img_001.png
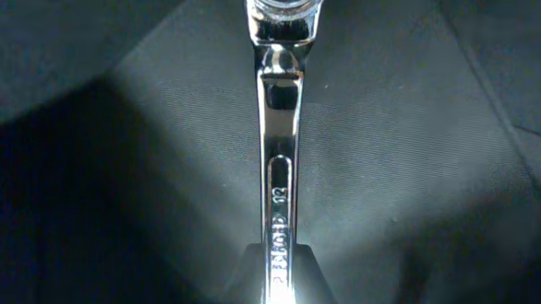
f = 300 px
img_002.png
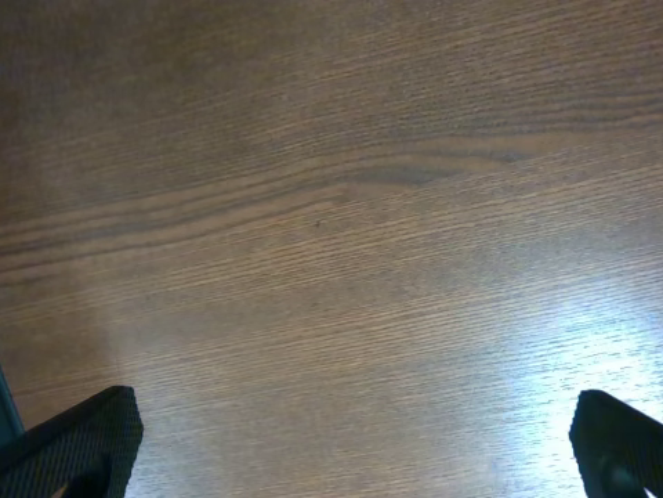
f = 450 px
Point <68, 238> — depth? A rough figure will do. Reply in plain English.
Its depth is about 27 centimeters.
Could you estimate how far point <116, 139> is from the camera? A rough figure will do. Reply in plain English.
Roughly 26 centimeters from the viewpoint.
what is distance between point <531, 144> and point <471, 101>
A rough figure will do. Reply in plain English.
Best guess: 4 centimeters.
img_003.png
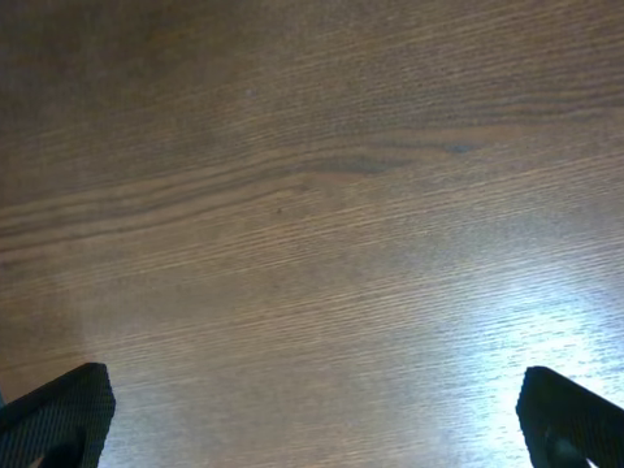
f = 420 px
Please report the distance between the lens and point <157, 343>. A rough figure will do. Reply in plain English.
It's roughly 27 centimeters from the lens.
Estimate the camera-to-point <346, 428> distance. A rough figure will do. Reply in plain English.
Around 28 centimeters.
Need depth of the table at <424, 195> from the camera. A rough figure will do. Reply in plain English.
About 25 centimeters.
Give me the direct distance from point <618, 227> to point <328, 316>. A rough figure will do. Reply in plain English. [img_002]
approx 17 centimeters
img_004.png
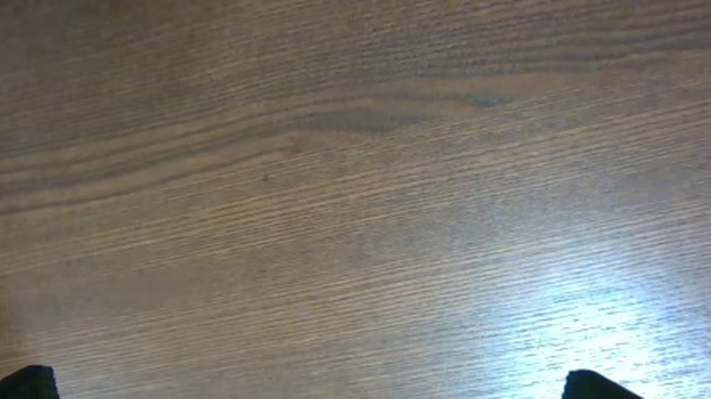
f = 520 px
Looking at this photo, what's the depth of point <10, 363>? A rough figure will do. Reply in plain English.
Looks like 26 centimeters.
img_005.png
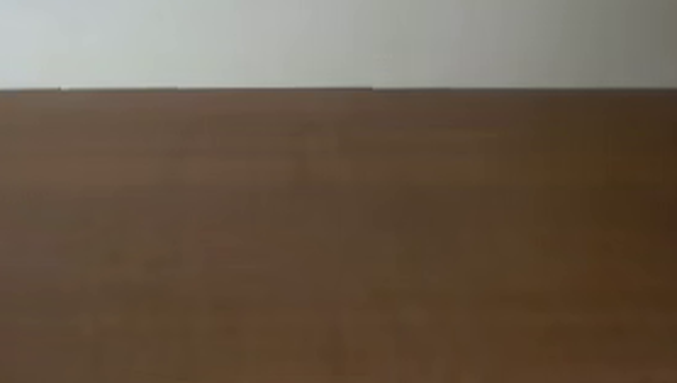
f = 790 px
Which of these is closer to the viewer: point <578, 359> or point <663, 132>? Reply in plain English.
Point <578, 359> is nearer.
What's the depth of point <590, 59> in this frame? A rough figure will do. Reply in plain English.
Depth: 66 centimeters.
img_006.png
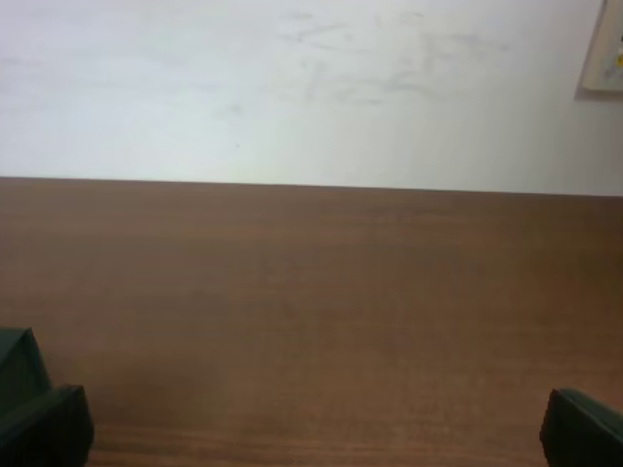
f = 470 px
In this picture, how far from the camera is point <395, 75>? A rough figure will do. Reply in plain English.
It's roughly 56 centimeters from the lens.
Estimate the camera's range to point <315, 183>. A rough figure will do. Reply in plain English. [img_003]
The camera is 25 centimeters from point <315, 183>.
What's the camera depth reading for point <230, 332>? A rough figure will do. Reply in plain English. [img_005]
Around 37 centimeters.
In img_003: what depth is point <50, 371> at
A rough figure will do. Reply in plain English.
That's 28 centimeters.
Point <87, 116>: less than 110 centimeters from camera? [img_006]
yes
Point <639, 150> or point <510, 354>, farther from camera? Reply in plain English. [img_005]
The farther one is point <639, 150>.
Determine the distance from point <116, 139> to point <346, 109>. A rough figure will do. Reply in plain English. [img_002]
I'd say 13 centimeters.
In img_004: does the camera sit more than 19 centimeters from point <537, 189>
yes
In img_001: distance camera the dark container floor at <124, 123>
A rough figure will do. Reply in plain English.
The depth is 14 centimeters.
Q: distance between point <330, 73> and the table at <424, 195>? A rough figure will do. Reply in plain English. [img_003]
The distance is about 9 centimeters.
